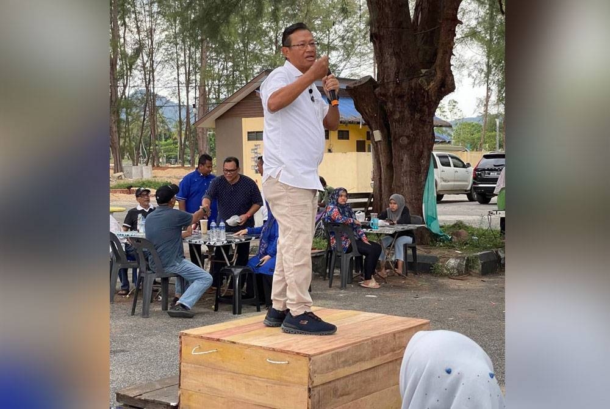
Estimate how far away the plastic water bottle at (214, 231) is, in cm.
845.3
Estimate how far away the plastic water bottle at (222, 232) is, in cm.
845.3
